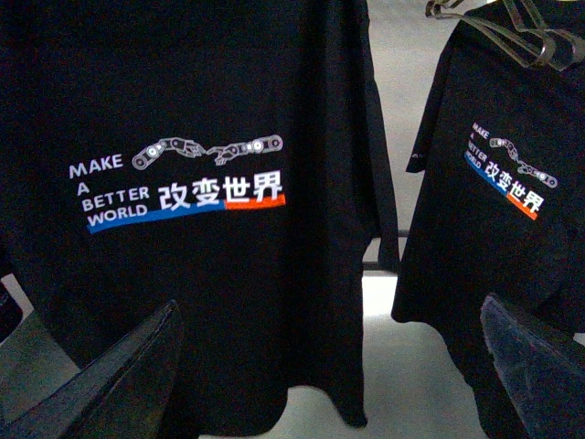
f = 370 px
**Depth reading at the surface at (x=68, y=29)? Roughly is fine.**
Approximately 33 cm.

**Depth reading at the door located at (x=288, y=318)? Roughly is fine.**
Not found.

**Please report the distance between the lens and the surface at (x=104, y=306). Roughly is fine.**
Approximately 45 cm.

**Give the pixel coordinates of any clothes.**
(x=184, y=111)

